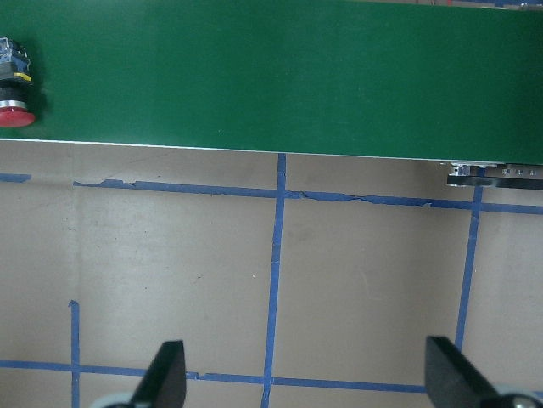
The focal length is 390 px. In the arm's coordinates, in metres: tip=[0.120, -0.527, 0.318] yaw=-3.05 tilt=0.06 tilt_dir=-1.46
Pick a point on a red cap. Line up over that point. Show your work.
Red cap: at (13, 116)
Where the gripper would land: (284, 237)
Error right in the image: about -0.257 m
Error up in the image: about 0.135 m
Image right, in the arm's axes = (cos(yaw), sin(yaw)) = (cos(-3.05), sin(-3.05)) = (-0.996, -0.091)
Image up, in the arm's axes = (-sin(yaw), cos(yaw)) = (0.091, -0.996)
Move = error right * image right + error up * image up = -0.257 * (-0.996, -0.091) + 0.135 * (0.091, -0.996) = (0.268, -0.111) m
Target = tip + move = (0.120, -0.527) + (0.268, -0.111) = (0.388, -0.638) m
Distance to move = sqrt(0.268^2 + (-0.111)^2) = 0.290 m
Lined up to begin with (within 0.02 m)? 0.290 >= 0.02, so no
